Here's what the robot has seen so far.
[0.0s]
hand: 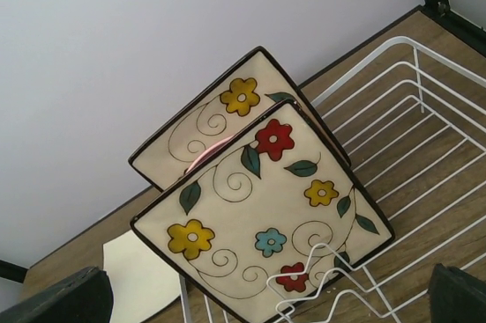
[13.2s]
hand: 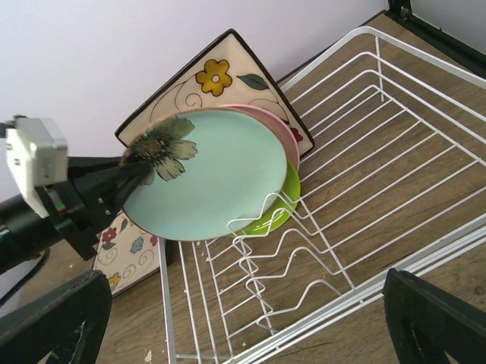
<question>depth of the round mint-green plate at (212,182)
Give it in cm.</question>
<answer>~36.2 cm.</answer>
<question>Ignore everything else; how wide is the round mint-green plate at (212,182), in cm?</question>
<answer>~16.7 cm.</answer>
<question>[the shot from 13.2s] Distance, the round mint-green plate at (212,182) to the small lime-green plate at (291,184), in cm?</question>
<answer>~11.6 cm.</answer>
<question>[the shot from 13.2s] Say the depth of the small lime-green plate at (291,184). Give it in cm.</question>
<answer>~41.2 cm.</answer>
